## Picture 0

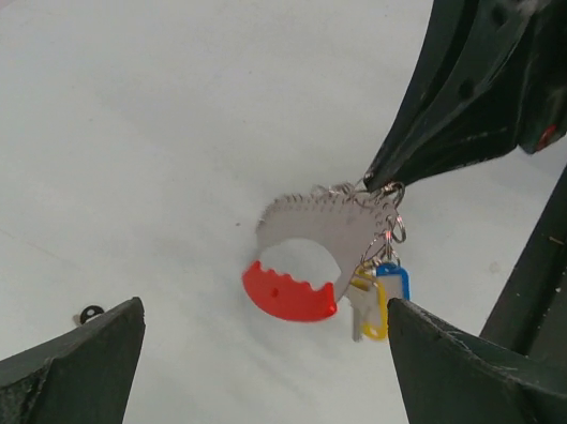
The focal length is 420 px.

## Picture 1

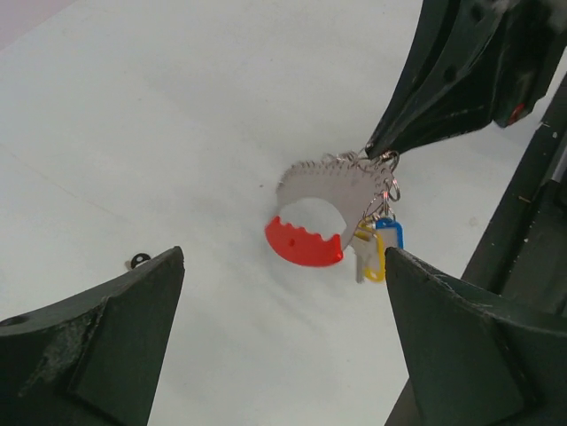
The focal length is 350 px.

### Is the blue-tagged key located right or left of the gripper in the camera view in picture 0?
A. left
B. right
B.

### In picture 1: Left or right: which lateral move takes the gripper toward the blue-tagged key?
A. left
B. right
B.

